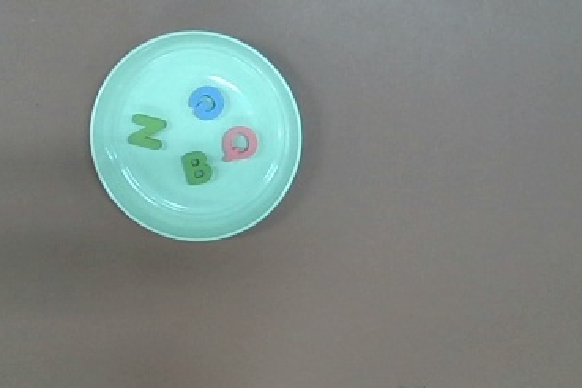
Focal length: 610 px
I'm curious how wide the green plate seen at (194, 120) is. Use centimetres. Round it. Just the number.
20
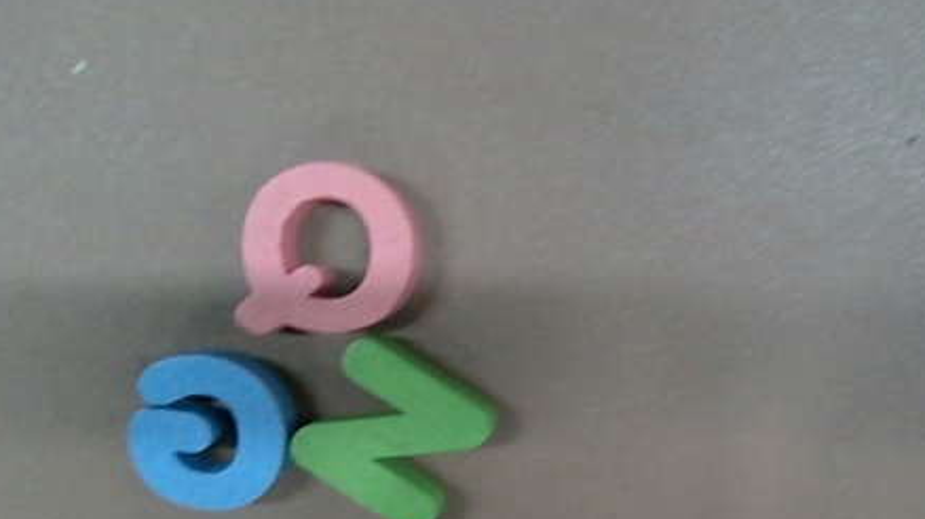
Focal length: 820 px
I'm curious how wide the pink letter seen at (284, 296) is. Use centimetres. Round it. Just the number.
3
